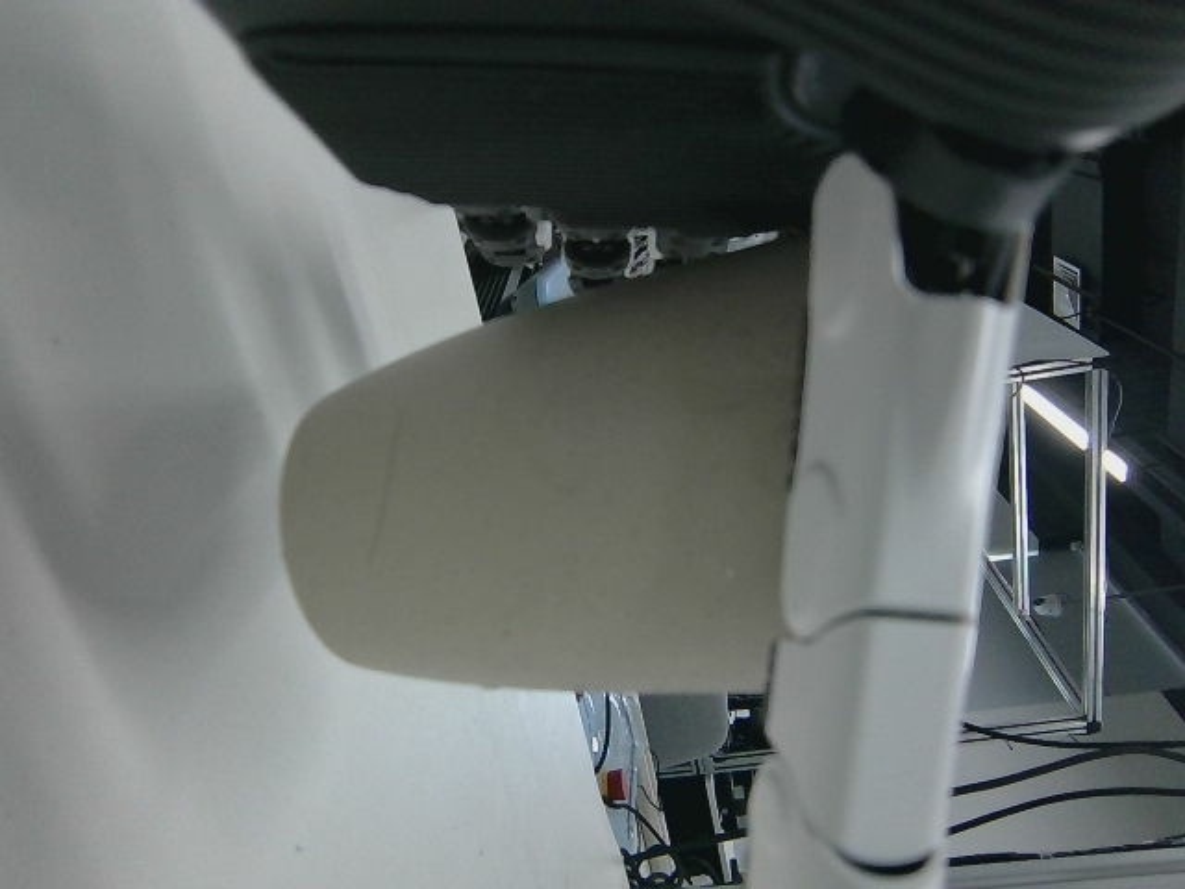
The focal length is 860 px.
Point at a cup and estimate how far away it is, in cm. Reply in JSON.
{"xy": [537, 539], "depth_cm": 11.7}
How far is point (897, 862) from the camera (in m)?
0.085
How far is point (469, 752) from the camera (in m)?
0.339
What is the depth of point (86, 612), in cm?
15.6
